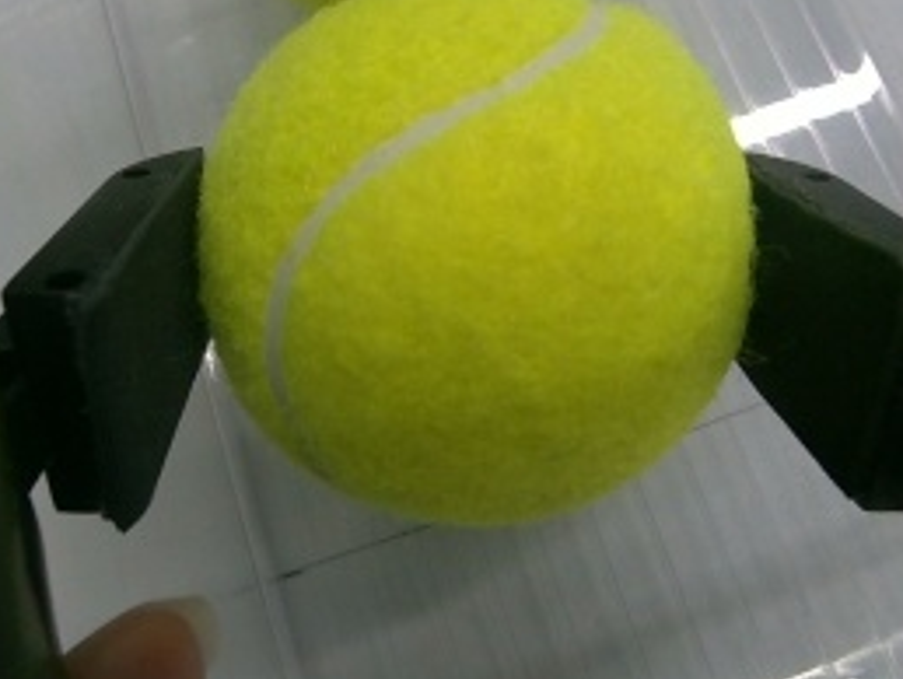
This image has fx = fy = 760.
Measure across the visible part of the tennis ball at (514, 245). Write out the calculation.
True span: about 6.5 cm
Endpoints: (201, 245), (750, 245)
Span in the image = 750 - 201 = 549 px
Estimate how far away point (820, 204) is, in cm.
9.0
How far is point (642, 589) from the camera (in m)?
0.134
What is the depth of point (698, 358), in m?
0.085
